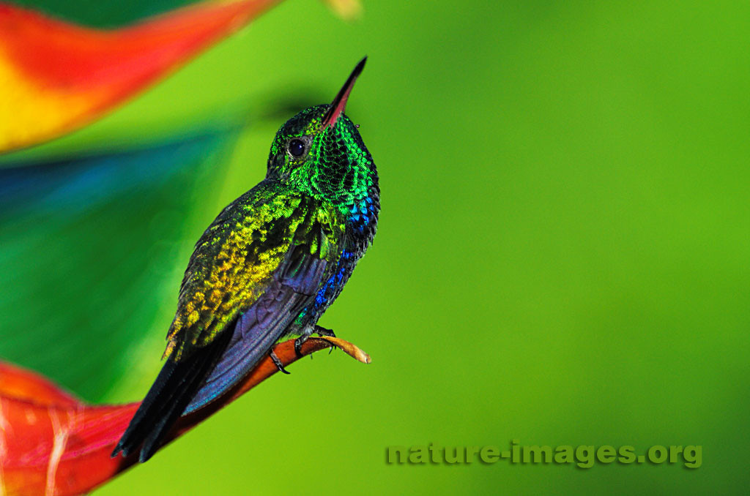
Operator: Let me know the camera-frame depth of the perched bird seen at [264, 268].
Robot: Around 21.2 cm
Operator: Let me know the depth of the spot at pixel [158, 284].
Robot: Around 29.2 cm
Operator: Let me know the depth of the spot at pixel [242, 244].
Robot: Around 21.3 cm
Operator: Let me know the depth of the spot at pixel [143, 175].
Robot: Around 28.7 cm
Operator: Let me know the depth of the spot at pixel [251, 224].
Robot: Around 21.6 cm
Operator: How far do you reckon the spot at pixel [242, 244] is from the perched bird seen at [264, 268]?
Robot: Around 0.6 cm
